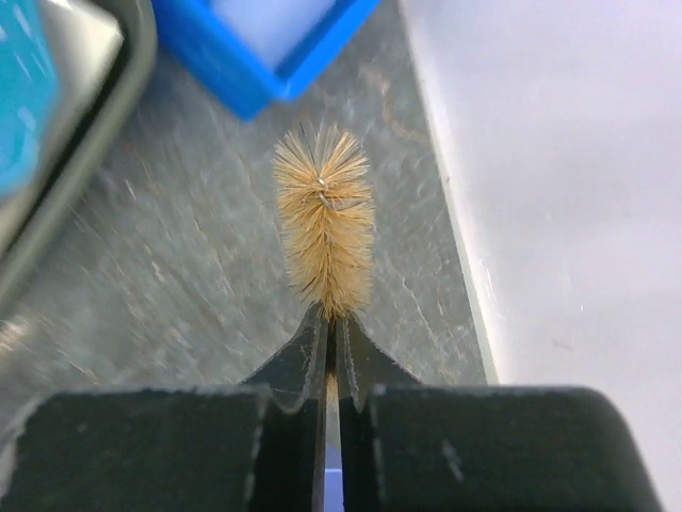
**Question:** Compute the depth of point (468,147) in camera coordinates. (in mm) Format: JSON
**Answer:** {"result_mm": 426}

**Question:** Q: distance between point (86,256) and point (628,117) (mm)? Format: JSON
**Answer:** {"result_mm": 398}

**Question:** How far does the camera sit from point (628,117) (mm)? Format: JSON
**Answer:** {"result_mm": 301}

**Question:** Looking at this photo, what's the depth of point (329,83) (mm)? Format: JSON
**Answer:** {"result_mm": 368}

